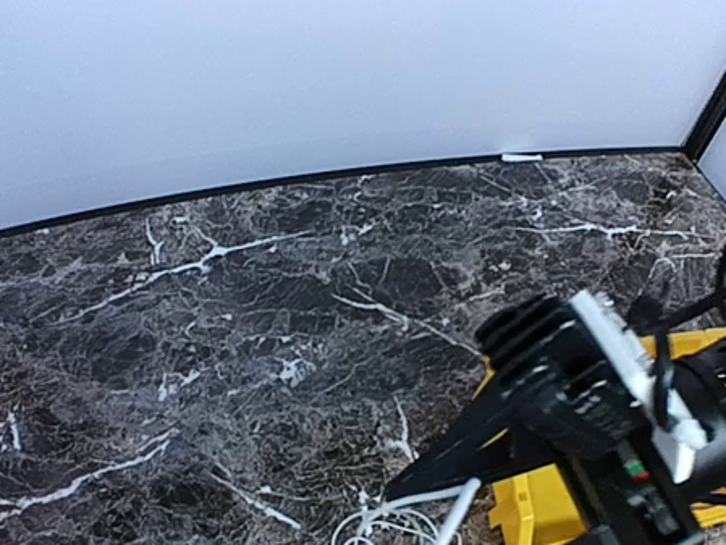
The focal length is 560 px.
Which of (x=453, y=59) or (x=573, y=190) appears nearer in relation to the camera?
(x=453, y=59)

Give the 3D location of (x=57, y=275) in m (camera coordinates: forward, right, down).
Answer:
(0.532, -0.326, 0.000)

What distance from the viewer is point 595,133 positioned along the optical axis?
0.782 m

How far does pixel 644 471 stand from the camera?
166 millimetres

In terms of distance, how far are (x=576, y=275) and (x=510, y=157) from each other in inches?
8.30

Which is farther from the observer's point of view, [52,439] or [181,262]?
[181,262]

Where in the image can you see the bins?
(534, 515)

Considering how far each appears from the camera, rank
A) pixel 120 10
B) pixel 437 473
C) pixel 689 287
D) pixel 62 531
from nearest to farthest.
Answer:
pixel 437 473 < pixel 62 531 < pixel 120 10 < pixel 689 287

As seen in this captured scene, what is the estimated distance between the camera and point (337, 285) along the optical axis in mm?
558

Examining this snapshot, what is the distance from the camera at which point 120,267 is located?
0.547 metres

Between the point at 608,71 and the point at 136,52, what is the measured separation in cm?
60.3

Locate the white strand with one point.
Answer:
(453, 539)

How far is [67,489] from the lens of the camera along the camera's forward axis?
395 mm

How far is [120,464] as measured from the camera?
1.367 ft

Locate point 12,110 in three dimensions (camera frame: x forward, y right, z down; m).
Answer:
(0.483, -0.365, -0.170)

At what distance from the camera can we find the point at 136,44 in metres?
0.486

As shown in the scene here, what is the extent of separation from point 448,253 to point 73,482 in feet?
1.443

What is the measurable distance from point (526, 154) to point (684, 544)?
697 mm

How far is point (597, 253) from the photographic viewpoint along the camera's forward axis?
62.8 cm
